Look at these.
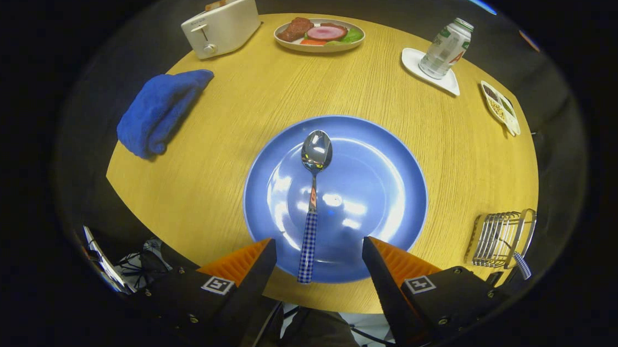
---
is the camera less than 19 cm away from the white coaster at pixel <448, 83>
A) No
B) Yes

A

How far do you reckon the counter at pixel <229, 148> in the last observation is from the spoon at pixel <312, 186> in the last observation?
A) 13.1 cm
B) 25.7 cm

A

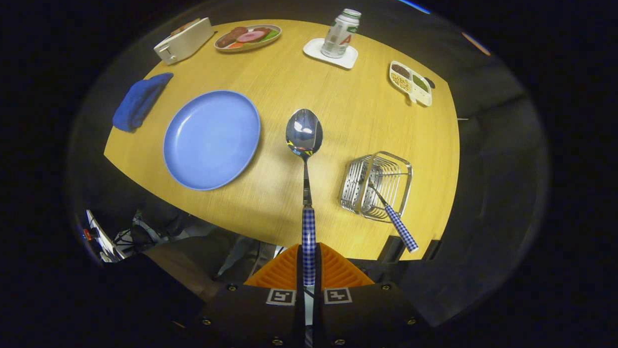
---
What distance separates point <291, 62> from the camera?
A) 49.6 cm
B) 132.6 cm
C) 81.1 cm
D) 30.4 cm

D

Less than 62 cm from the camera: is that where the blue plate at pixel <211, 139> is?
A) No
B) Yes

B

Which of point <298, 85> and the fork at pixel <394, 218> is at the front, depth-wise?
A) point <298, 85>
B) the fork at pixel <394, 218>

B

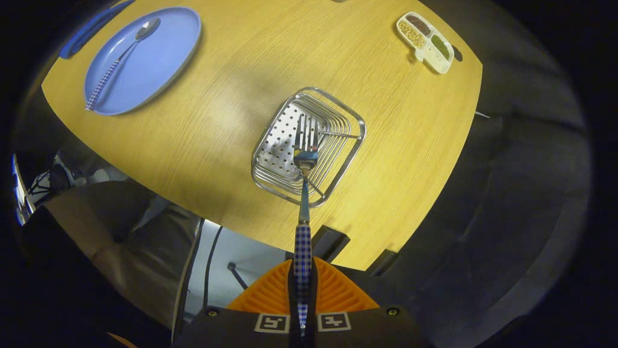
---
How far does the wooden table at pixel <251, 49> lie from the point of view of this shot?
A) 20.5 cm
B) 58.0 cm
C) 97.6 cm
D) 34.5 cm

A

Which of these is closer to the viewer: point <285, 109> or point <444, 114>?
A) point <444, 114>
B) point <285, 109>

B

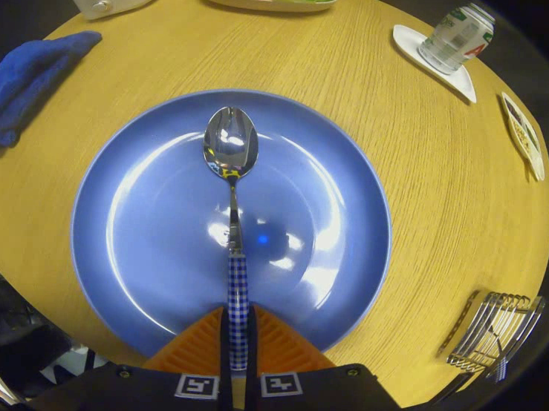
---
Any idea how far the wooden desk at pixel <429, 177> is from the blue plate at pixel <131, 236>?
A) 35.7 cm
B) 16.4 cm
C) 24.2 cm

C

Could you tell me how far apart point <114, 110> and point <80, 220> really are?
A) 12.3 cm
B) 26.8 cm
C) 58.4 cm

A

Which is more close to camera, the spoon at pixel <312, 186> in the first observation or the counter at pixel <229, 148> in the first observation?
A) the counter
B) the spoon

B

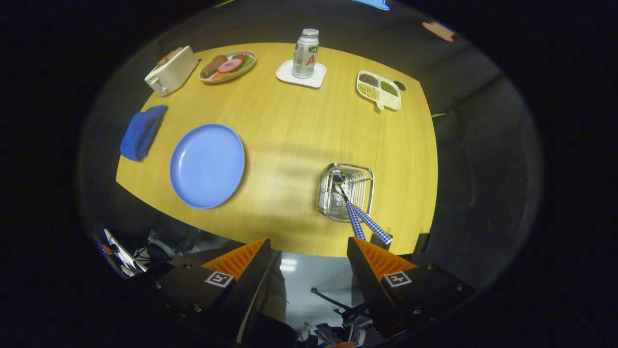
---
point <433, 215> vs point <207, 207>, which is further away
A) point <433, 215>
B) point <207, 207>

A

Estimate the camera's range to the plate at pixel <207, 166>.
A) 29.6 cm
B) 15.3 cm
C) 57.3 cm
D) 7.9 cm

A

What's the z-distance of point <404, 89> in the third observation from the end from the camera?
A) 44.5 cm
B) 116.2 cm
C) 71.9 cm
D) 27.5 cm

D

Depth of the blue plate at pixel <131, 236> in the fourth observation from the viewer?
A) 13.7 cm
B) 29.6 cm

A

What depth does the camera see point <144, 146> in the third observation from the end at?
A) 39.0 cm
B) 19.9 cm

B

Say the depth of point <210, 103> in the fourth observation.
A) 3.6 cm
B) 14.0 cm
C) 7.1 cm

B

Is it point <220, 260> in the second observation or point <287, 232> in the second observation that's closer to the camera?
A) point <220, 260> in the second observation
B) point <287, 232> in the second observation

B

